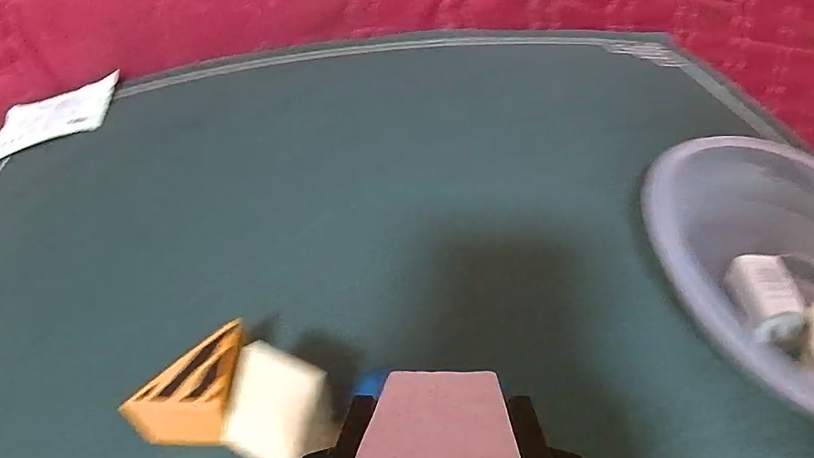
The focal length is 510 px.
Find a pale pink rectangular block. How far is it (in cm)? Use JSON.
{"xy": [440, 442], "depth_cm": 9.7}
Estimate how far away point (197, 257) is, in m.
0.255
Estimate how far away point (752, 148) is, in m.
0.294
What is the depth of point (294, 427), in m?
0.159
